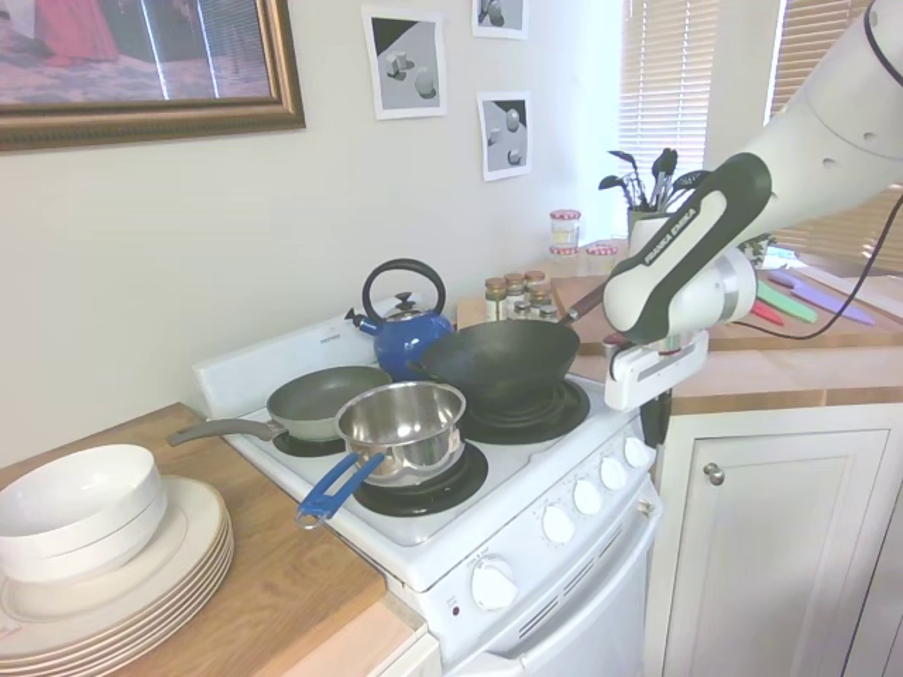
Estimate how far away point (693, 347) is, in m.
0.814
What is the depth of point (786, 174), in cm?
45.9
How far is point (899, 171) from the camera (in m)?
0.434
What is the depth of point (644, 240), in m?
0.707
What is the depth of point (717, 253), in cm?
52.2
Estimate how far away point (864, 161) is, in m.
0.427
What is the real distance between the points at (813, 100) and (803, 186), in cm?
6.6
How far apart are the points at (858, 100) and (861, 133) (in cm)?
2.4
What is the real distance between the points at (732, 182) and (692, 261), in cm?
8.2
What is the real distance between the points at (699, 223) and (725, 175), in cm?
4.9
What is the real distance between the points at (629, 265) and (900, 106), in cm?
26.7
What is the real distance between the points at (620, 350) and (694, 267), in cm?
21.1
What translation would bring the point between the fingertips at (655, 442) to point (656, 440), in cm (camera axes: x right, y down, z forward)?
-0.4, -0.5, -1.7
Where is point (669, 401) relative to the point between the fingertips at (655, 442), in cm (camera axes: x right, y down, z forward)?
1.1, -6.5, -2.6
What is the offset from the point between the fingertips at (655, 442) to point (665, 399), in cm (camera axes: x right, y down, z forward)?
0.2, -6.8, -3.4
